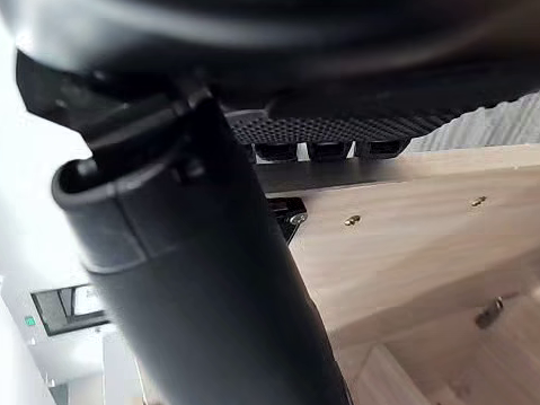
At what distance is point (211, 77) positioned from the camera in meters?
0.05

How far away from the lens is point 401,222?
17.2cm

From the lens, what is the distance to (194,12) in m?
0.04

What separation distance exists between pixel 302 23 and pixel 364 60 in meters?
0.01

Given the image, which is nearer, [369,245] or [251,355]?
[251,355]

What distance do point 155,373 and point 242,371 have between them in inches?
0.71

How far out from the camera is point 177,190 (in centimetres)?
5.4

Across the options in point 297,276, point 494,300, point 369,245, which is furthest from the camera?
point 494,300

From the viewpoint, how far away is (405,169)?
0.14 metres

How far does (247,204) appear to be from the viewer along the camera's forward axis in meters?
0.06

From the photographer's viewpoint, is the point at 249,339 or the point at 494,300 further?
the point at 494,300

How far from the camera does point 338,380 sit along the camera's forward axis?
7.9 centimetres

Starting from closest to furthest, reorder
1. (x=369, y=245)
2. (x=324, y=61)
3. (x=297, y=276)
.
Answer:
(x=324, y=61)
(x=297, y=276)
(x=369, y=245)

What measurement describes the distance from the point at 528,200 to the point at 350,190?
5.57 inches

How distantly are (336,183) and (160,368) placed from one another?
0.288 ft

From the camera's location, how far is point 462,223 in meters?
0.20

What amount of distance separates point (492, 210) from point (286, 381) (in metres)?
0.19

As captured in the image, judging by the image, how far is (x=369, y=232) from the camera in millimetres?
174

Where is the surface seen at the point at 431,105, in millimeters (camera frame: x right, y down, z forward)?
(29, -17, 61)

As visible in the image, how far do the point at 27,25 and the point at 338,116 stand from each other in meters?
0.05

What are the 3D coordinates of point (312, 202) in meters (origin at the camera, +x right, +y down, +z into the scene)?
(0.017, 0.000, 0.131)

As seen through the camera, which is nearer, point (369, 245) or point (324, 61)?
point (324, 61)

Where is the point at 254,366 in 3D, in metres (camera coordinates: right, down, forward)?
(-0.003, 0.031, 0.063)
